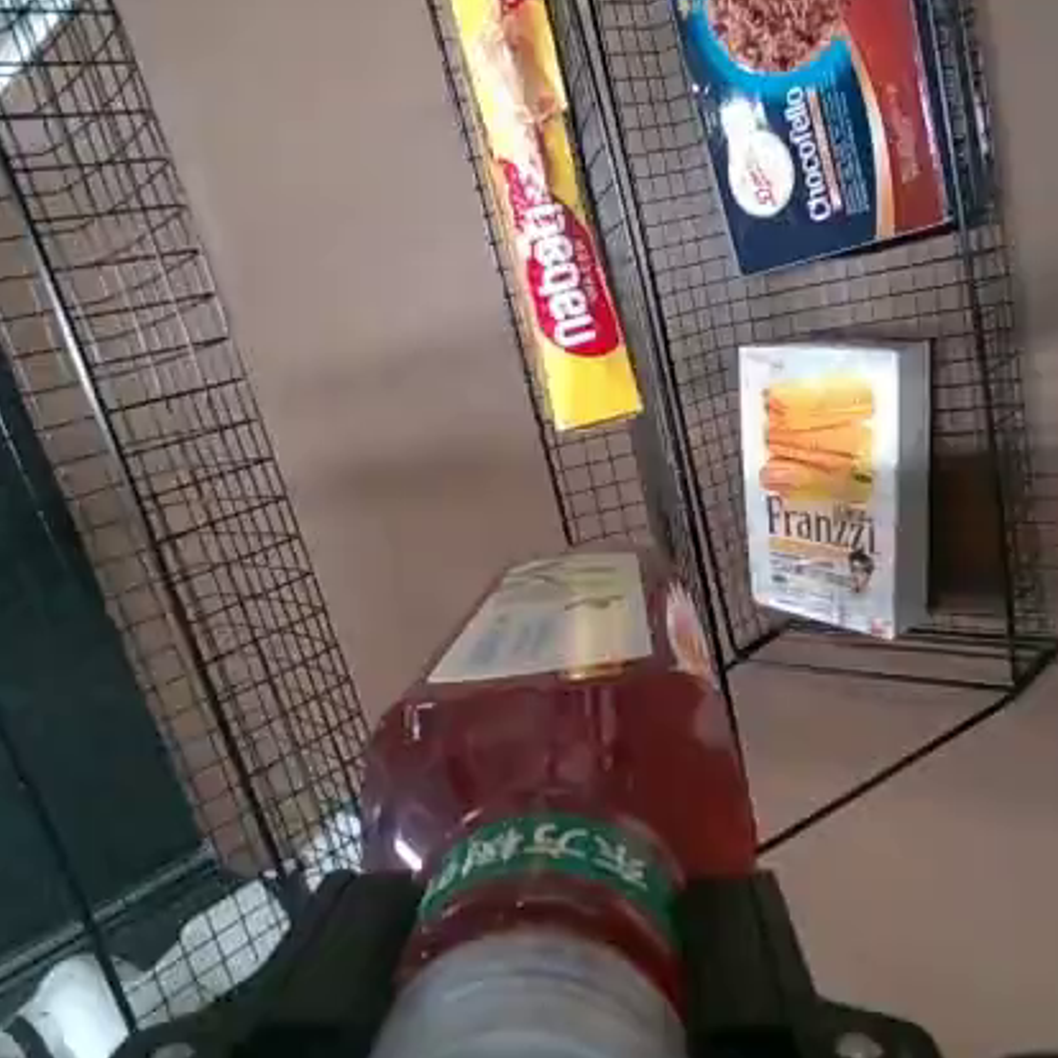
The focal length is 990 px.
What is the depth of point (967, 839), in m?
0.624
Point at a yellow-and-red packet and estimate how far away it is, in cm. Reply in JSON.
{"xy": [507, 42], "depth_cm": 36.2}
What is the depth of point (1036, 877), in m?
0.600
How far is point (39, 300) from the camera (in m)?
1.358
